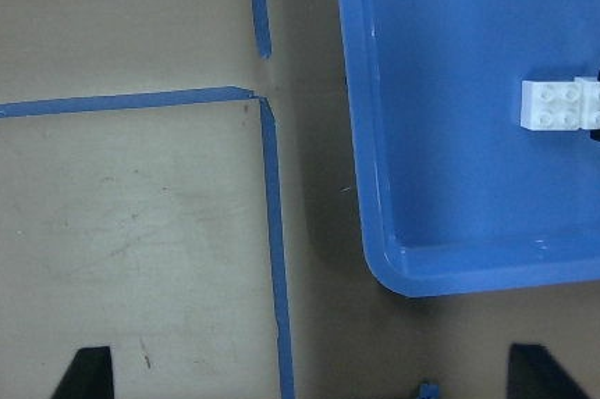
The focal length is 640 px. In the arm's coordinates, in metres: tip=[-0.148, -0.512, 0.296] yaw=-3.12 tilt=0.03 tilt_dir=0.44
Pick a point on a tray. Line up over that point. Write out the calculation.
Tray: pixel (400, 200)
Going straight down, the gripper lands at: (293, 152)
Gap right in the image ≈ 0.076 m
Gap up in the image ≈ -0.035 m
Image right, in the arm's axes = (cos(yaw), sin(yaw)) = (cos(-3.12), sin(-3.12)) = (-1.000, -0.022)
Image up, in the arm's axes = (-sin(yaw), cos(yaw)) = (0.022, -1.000)
Move = gap right × image right + gap up × image up = 0.076 × (-1.000, -0.022) + (-0.035) × (0.022, -1.000) = (-0.077, 0.033) m
New position = tip + move = (-0.148, -0.512) + (-0.077, 0.033) = (-0.225, -0.479) m
Distance to move = √((-0.077)² + 0.033²) = 0.084 m
Lined up to begin with (within 0.02 m)? 0.084 ≥ 0.02, so no
